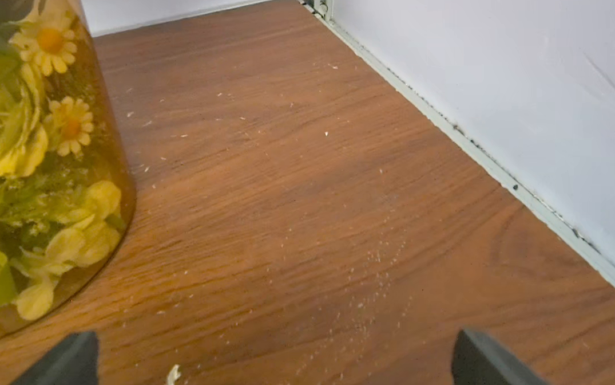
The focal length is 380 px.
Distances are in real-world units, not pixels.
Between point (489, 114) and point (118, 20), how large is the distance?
0.388 meters

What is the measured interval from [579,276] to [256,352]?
0.171 m

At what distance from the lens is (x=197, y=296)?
8.36 inches

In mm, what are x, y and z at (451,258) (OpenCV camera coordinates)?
(77, 32, 236)

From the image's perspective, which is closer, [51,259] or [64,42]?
[64,42]

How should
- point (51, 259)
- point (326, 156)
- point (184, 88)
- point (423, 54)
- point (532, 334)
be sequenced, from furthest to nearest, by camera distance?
point (423, 54), point (184, 88), point (326, 156), point (532, 334), point (51, 259)

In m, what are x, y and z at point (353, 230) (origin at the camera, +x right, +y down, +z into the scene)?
(0.026, 0.019, 0.246)

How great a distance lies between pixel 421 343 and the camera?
0.665 feet

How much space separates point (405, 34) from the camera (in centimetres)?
40.5

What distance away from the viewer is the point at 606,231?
11.24 inches

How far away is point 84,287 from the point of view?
209 millimetres

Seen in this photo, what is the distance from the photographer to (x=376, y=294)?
0.218 m

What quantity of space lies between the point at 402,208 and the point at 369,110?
4.07 inches

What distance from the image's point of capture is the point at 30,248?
0.169 meters

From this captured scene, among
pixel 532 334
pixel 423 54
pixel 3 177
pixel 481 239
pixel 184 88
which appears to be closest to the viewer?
pixel 3 177

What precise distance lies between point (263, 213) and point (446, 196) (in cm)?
11.8

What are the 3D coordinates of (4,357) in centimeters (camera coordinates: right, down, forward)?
(-15.1, 7.7, 18.3)

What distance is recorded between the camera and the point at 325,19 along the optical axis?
51.1cm

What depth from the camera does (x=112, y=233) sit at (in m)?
0.214

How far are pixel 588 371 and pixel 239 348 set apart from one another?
0.154 metres

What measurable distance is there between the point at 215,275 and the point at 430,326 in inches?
4.40

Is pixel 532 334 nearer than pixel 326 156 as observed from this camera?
Yes

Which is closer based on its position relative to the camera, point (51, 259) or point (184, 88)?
point (51, 259)
